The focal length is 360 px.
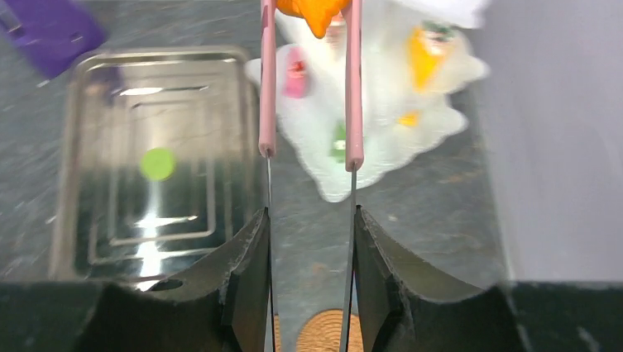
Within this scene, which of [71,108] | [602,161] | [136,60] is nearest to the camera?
[602,161]

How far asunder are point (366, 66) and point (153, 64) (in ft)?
1.087

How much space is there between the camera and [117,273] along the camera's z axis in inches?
17.82

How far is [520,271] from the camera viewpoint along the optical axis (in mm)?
490

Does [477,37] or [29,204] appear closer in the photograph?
[29,204]

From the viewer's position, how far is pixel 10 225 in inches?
18.13

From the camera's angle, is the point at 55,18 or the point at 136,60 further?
the point at 136,60

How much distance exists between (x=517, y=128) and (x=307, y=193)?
324mm

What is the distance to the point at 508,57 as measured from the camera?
53.1 centimetres

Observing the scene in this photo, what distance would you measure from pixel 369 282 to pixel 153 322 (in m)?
0.066

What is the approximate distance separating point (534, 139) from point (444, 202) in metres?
0.148

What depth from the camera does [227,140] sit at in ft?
1.684

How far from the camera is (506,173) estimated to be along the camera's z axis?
0.533m

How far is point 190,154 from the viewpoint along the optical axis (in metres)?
0.504

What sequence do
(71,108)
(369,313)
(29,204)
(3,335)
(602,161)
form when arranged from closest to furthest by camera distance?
(3,335), (369,313), (602,161), (29,204), (71,108)

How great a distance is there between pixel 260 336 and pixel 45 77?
584 millimetres

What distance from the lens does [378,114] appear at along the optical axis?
1.264 ft

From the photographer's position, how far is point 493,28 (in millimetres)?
564

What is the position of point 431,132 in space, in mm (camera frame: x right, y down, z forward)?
(176, -64, 521)

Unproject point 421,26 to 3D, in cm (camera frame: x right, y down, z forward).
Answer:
(12.3, -16.7, 39.7)

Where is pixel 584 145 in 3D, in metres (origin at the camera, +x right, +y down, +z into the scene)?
(0.315, -0.035, 0.404)

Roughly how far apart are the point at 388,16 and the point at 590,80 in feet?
0.789

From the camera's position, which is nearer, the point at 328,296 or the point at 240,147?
the point at 328,296
